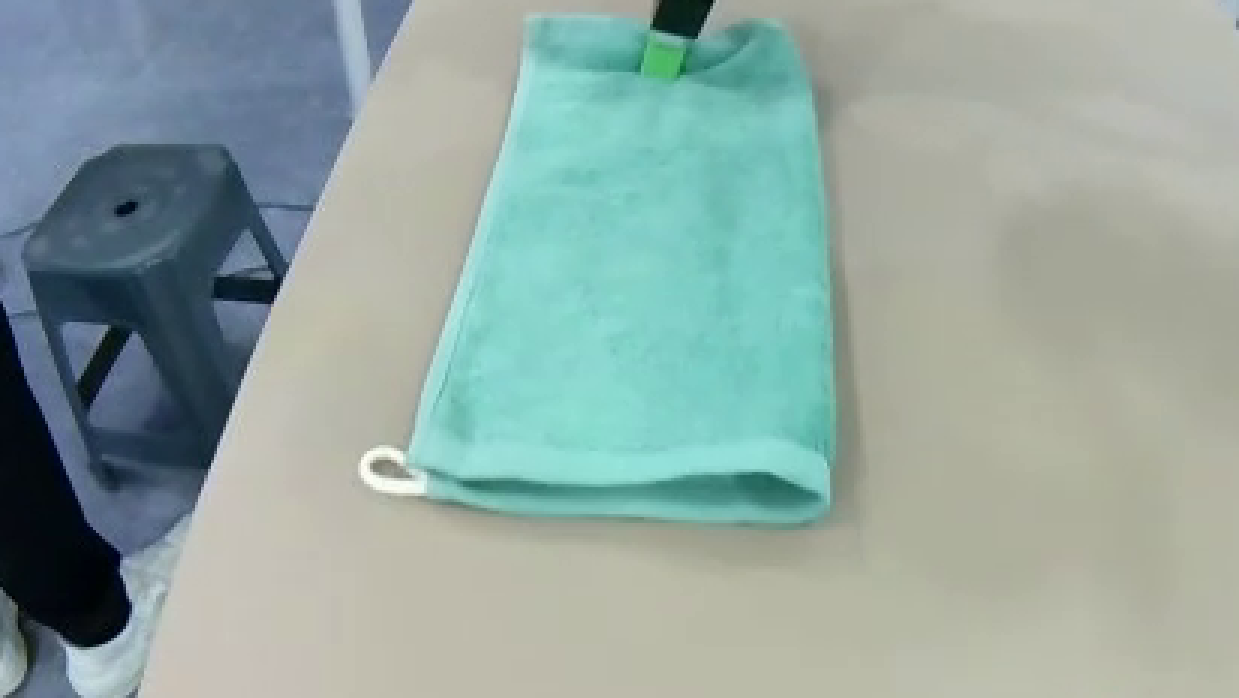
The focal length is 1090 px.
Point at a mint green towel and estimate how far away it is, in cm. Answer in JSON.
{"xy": [648, 272], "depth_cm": 50.6}
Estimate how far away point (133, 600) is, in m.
1.259
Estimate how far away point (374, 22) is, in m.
2.238
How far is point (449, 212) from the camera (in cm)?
53.7
